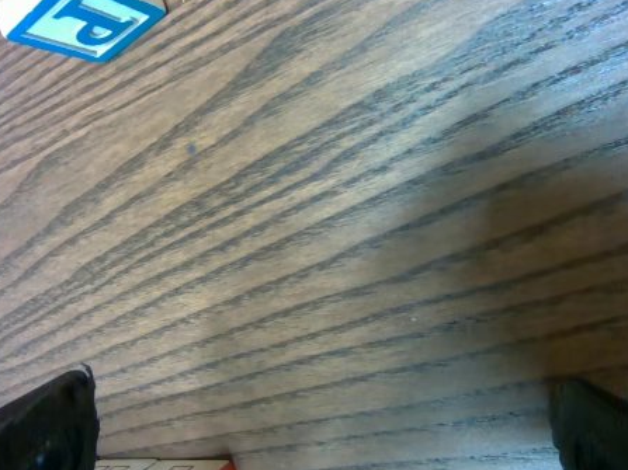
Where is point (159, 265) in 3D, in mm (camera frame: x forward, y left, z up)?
(144, 48, -10)

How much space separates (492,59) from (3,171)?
173mm

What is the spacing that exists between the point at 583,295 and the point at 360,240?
5.1 centimetres

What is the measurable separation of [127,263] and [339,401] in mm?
81

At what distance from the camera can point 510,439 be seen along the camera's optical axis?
0.334 ft

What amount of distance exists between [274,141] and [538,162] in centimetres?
6.4

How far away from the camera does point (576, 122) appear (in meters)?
0.088

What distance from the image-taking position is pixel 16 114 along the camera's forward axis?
166 mm

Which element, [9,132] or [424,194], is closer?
[424,194]

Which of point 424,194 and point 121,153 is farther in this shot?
point 121,153

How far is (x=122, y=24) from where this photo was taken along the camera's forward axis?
5.03 inches

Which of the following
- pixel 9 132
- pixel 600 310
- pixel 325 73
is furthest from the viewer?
pixel 9 132

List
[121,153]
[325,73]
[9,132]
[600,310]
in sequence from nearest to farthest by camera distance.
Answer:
[600,310]
[325,73]
[121,153]
[9,132]

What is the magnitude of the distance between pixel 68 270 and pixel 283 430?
95 millimetres

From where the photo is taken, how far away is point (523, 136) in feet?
0.305

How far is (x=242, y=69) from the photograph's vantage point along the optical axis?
122mm

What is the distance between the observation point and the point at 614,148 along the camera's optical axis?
86mm

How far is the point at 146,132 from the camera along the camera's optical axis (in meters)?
0.140

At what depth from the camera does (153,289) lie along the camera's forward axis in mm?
146

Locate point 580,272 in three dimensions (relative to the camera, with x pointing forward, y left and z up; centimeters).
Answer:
(9.1, -5.5, -0.8)

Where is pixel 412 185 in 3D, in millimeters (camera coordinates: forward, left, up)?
(105, -23, 11)

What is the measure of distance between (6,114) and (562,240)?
0.186m

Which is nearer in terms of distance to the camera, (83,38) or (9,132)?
(83,38)
